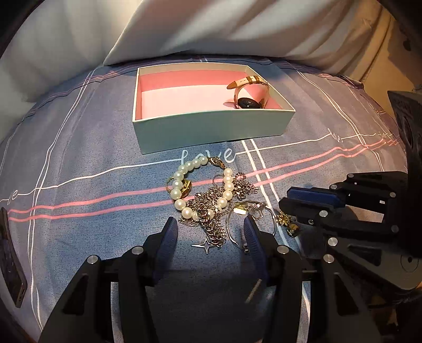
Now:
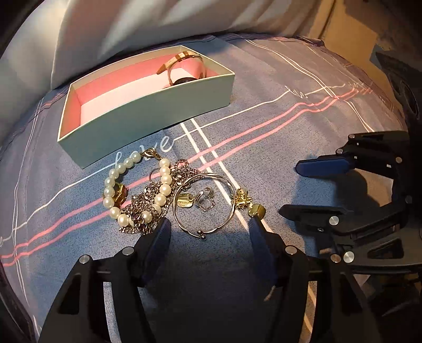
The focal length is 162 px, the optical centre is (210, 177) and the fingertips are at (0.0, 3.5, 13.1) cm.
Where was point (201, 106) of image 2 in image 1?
[262, 131]
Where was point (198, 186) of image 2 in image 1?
[251, 198]
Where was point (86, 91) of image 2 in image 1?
[151, 80]
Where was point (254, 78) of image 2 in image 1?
[304, 115]
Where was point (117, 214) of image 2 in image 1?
[183, 206]
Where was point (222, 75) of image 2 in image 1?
[285, 110]
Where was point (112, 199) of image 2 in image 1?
[180, 192]
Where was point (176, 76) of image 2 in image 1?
[240, 95]
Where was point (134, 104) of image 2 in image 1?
[209, 115]
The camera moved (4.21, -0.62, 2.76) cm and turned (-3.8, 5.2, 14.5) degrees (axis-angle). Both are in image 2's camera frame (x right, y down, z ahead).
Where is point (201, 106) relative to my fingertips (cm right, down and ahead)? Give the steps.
Match in image 1: (262, 131)
Lens distortion: too large to triangulate
Depth ≈ 17.7 cm
Right of the camera ≈ -1.0 cm
Down from the camera ≈ -8.3 cm
From the fingertips = (right, down, depth) − fingertips = (-1.0, -8.3, 17.7) − (0.0, 3.5, 13.1) = (-1.0, -11.8, 4.6) cm
If I closed now, would that point be between the fingertips? no
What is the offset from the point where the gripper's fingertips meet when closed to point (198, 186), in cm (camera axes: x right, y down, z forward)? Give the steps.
Match in image 1: (251, 198)
Lens distortion: small
With the camera's turn undone = (251, 198) rotated by (3.8, -5.2, -14.5) degrees = (238, 178)
Disparity in x = 238 − 198 = 40 px
Pixels from centre = 238 − 210 = 28 px
Depth = (focal length × move right − pixels from centre × move ahead) / disparity = (162 × 4.21 − 28 × 2.76) / 40 = (682.02 − 77.28) / 40 = 604.74 / 40 = 15.1 cm
Right of the camera = (x − centre x) × depth / focal length = (198 − 210) × 15.1 / 162 = -1.1 cm
Down from the camera = (y − centre y) × depth / focal length = (186 − 177) × 15.1 / 162 = 0.8 cm
From the fingertips = (right, down, depth) − fingertips = (-1.1, 0.8, 15.1) − (0.0, 3.5, 13.1) = (-1.1, -2.7, 2.0) cm
If I closed now, would that point be between the fingertips? no
